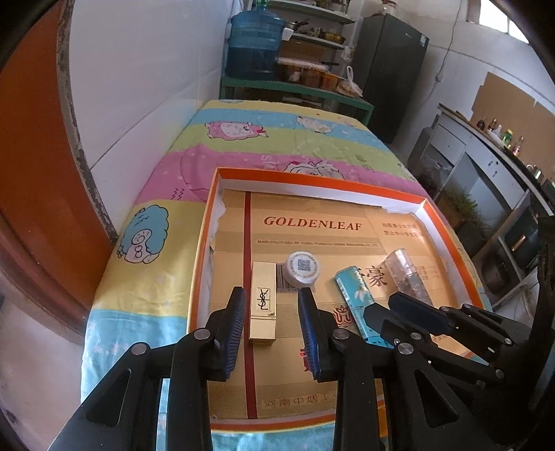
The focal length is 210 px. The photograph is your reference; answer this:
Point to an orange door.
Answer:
(31, 173)

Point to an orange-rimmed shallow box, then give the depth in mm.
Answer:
(204,243), 161 mm

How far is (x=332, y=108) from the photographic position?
1.846m

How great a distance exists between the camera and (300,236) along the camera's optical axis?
0.211m

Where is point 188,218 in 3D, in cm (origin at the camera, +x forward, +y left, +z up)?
(20.5, 8.6, 1.9)

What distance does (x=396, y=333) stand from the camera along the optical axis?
107 mm

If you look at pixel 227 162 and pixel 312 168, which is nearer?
pixel 227 162

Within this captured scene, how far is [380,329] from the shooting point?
0.125 metres

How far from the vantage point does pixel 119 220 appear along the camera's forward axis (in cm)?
18.6

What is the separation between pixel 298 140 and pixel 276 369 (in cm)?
37.1

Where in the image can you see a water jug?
(254, 42)

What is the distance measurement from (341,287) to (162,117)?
1.093 feet

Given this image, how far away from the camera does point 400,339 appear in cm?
10.2

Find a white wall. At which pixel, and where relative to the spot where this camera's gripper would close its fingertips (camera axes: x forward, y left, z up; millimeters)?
(138, 87), offset (33, 155, 209)

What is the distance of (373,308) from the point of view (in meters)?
0.133

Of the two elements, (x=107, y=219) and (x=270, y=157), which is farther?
(x=270, y=157)

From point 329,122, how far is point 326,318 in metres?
0.563

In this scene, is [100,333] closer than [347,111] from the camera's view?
Yes

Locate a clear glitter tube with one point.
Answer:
(409, 274)

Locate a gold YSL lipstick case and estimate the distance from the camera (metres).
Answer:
[263,298], 0.144 metres

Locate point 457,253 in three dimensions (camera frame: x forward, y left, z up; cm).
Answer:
(20.0, -23.8, -2.0)

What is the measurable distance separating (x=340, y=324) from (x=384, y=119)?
236.4 centimetres

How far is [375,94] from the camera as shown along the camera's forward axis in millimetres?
1562
